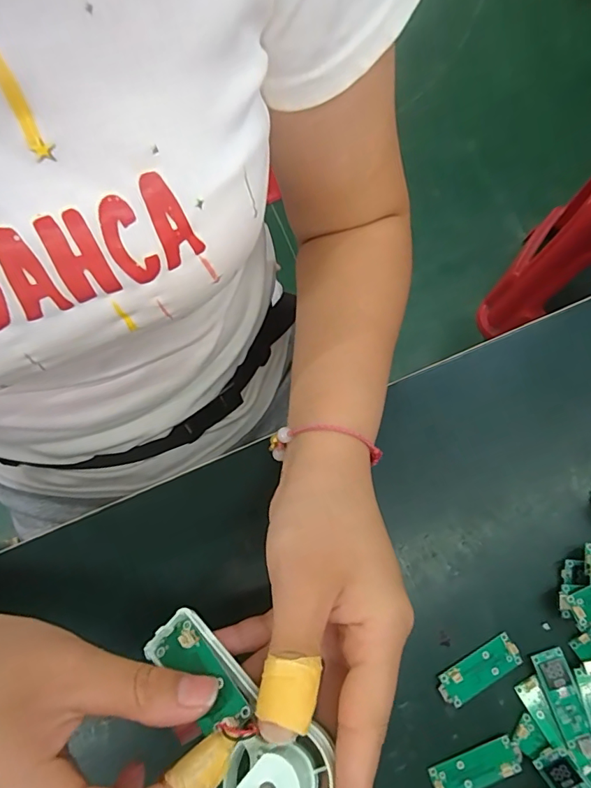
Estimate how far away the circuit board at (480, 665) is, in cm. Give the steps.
Endpoints: (441, 696), (515, 645)
Physical size ≈ 5.2 cm
Size in pixels = √((515 - 441)² + (696 - 645)²) = 90 px
Focal length ≈ 460 px
Distance = focal length · physical size / size in pixels = 460 · 5.2 / 90 = 26.6 cm
